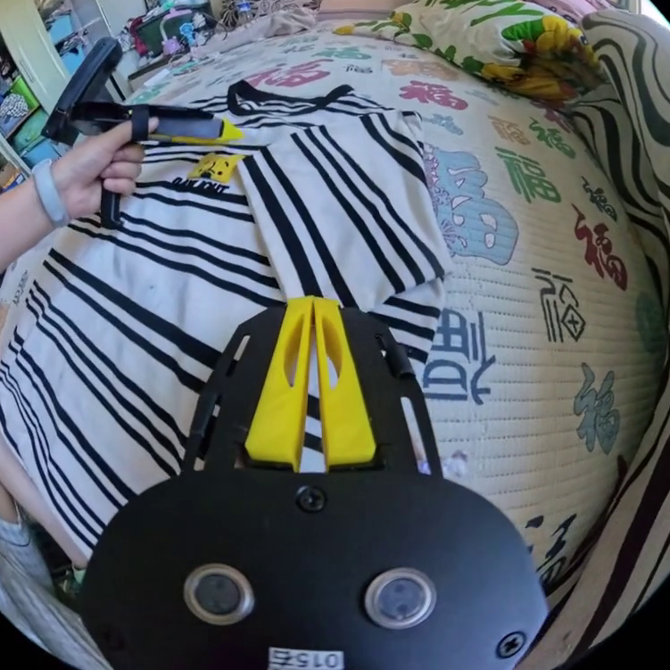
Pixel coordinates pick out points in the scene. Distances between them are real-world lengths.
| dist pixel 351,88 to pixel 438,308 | 31 centimeters |
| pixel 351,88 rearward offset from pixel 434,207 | 4 centimeters |
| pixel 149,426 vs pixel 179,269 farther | Pixel 179,269 |
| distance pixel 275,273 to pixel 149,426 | 14 centimeters |
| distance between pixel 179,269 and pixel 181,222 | 5 centimeters |
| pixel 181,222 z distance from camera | 18 centimeters |
